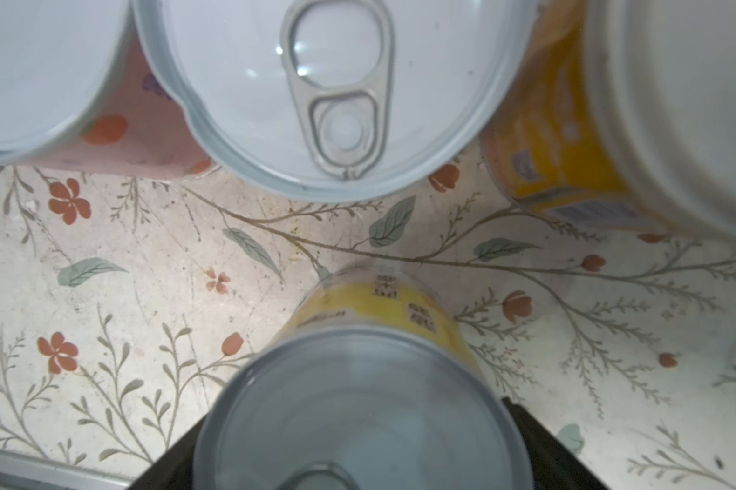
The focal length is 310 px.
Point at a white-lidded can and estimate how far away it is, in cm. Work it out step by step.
Position in the image: (406, 51)
Opposite edges: (164, 86), (507, 86)
Span in pixels = 507 - 164 = 343 px
Physical span ≈ 6.8 cm
Distance from the camera = focal length · physical span / span in pixels = 310 · 6.8 / 343 = 6.1 cm
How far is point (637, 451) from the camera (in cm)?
12.7
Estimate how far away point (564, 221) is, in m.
0.118
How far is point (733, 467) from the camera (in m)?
0.126
